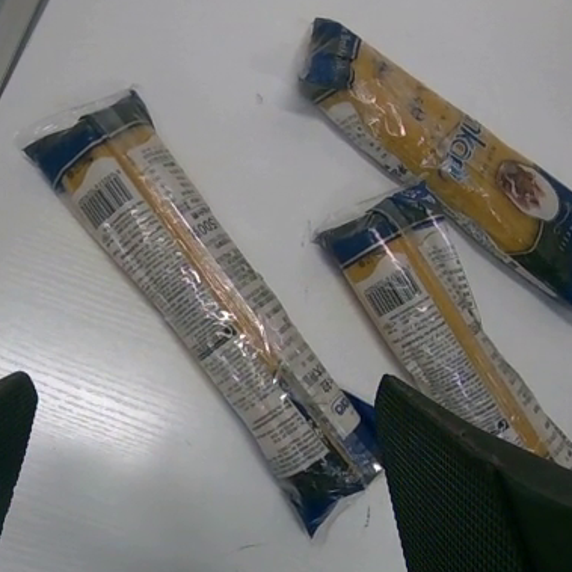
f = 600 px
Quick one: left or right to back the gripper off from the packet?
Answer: Left.
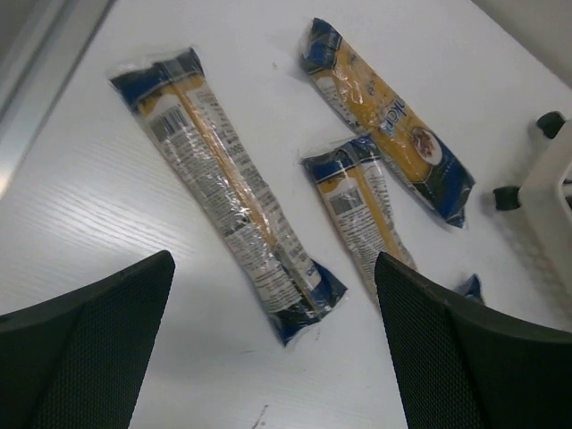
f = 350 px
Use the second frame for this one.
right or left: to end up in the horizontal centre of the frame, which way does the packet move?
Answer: Right.
